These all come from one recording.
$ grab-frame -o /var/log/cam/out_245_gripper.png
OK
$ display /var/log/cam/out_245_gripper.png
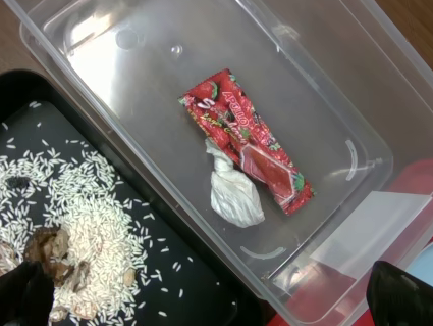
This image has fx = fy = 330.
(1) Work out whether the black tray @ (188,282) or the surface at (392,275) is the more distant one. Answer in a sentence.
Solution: Comparing the surface at (392,275) and the black tray @ (188,282), the more distant object is the black tray @ (188,282).
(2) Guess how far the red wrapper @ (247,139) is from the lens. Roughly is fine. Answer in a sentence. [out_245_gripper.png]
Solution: The camera is separated from the red wrapper @ (247,139) by 281 millimetres.
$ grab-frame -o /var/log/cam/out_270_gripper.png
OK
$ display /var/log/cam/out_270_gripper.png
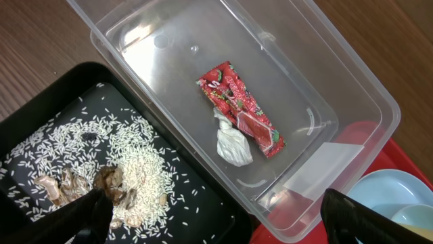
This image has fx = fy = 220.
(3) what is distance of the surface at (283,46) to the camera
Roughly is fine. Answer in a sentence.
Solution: The range from the camera to the surface at (283,46) is 305 millimetres.
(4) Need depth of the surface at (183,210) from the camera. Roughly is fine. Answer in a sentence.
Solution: From the lens, the surface at (183,210) is about 270 millimetres away.
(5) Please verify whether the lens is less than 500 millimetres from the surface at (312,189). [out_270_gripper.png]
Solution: yes
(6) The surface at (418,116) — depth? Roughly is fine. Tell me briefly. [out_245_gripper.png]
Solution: The depth of the surface at (418,116) is 257 millimetres.
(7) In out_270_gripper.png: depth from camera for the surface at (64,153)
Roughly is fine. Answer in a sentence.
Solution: The distance from the camera to the surface at (64,153) is 254 millimetres.
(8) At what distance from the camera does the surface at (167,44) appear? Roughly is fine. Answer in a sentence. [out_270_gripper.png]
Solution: The distance between the lens and the surface at (167,44) is 294 millimetres.
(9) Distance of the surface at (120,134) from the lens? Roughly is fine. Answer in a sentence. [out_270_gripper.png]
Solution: The camera sees the surface at (120,134) at a depth of 267 millimetres.
